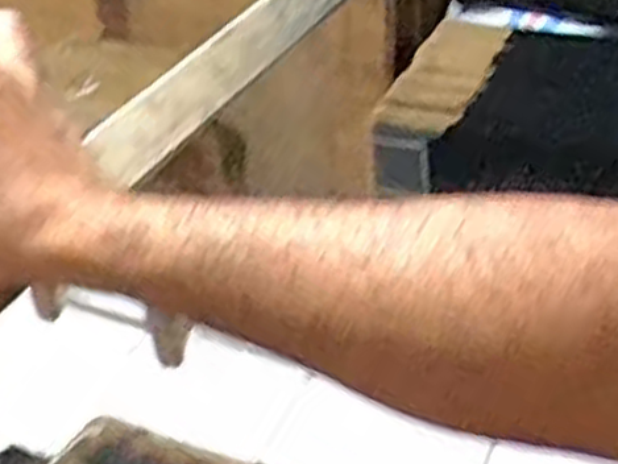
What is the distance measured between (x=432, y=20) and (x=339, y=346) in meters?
1.550

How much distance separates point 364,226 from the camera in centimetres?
33.7

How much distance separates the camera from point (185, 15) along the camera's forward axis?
79.23 inches

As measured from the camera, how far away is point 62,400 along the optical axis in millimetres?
1108

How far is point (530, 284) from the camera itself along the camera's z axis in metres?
0.295

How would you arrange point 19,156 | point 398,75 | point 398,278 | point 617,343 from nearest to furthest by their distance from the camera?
point 617,343 → point 398,278 → point 19,156 → point 398,75

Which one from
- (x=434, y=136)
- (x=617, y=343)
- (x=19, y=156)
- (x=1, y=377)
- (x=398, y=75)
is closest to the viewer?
(x=617, y=343)

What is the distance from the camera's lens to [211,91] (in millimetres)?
507

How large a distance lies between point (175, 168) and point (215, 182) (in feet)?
0.299

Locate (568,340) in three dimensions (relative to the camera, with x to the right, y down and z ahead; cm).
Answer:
(7.9, 3.3, 29.3)

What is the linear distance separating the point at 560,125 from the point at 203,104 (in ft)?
3.833

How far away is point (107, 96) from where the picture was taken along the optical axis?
75.95 inches

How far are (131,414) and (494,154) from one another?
75.5 centimetres

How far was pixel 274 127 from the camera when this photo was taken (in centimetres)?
202.7

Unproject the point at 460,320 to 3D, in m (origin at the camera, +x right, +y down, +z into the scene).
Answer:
(0.048, 0.028, 0.308)

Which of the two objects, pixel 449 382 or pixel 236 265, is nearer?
pixel 449 382

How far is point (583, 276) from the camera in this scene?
0.286m

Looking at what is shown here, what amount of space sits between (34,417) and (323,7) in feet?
2.270

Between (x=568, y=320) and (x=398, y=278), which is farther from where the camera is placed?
(x=398, y=278)

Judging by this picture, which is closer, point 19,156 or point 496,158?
point 19,156

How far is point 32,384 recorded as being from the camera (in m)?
1.107

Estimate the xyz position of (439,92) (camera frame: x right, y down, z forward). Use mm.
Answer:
(225, -240, 1673)

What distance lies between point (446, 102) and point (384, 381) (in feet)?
4.441
